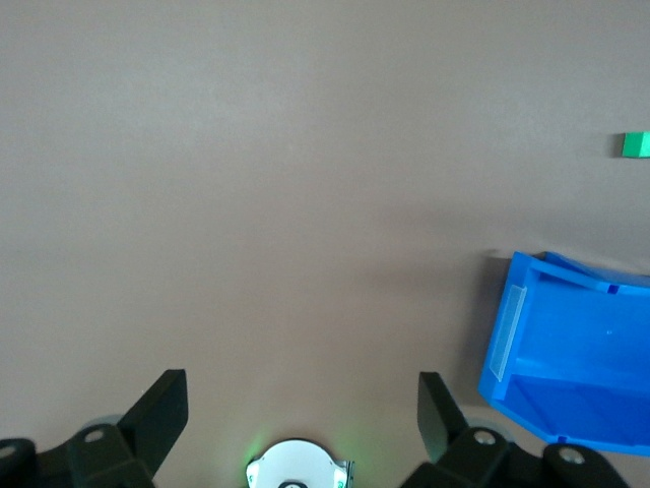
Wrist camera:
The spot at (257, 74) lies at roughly 57.2 cm from the camera.
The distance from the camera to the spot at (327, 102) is 57.9 cm.
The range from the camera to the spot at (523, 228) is 61.5 cm.
